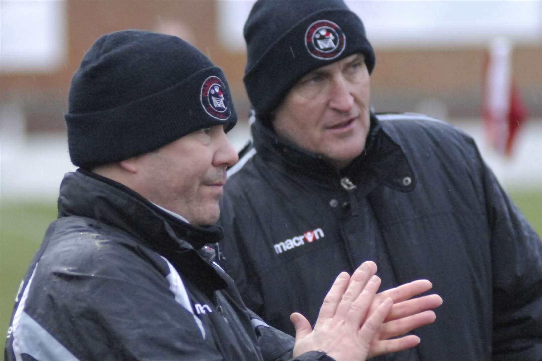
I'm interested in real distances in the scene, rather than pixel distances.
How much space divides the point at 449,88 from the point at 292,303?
4002 centimetres

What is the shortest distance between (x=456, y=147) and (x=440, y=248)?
0.54 metres

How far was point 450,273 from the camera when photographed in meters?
5.52

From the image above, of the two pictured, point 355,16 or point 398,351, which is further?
point 355,16

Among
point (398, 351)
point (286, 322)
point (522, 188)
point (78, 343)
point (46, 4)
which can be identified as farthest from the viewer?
point (46, 4)

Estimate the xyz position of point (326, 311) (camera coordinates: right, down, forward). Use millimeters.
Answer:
(131, 308, 4129)

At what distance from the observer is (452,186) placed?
583 cm

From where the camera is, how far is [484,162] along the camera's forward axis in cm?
605

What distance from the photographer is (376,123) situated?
19.6ft

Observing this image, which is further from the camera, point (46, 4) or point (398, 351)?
point (46, 4)

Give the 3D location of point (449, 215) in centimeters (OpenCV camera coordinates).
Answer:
(58, 11, 569)

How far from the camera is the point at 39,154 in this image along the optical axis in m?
32.7

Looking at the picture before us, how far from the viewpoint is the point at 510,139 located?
20.4 m

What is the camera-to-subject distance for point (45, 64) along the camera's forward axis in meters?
42.1

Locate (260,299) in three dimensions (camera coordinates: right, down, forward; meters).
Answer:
(-0.03, 0.37, 5.39)

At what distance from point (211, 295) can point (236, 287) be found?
2.36ft

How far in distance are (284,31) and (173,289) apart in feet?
7.25

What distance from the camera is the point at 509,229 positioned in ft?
18.9

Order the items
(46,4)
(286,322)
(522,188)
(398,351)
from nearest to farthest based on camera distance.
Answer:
(398,351), (286,322), (522,188), (46,4)

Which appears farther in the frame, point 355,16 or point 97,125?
point 355,16

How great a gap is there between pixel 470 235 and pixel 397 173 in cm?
31

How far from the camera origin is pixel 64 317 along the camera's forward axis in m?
3.55

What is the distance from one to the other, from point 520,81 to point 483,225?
3979cm
